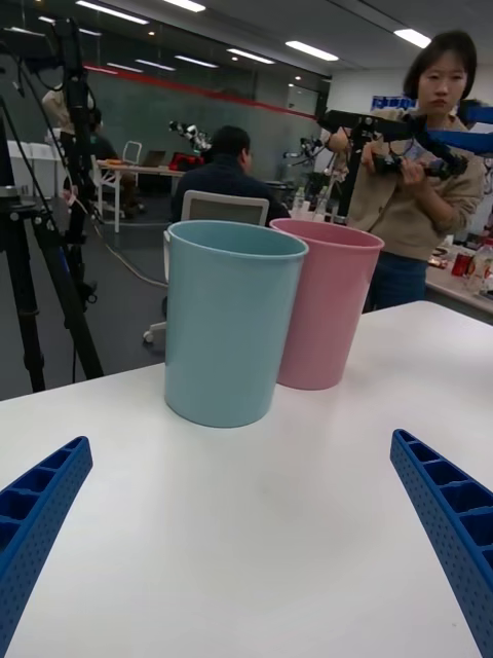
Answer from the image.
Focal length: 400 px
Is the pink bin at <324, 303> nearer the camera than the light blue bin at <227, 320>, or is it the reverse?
Should be the light blue bin.

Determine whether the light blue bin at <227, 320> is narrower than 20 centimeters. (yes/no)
Yes

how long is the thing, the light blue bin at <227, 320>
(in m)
I'd say 0.252 meters.

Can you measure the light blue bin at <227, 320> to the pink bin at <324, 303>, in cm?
Looks like 16.5 centimeters.

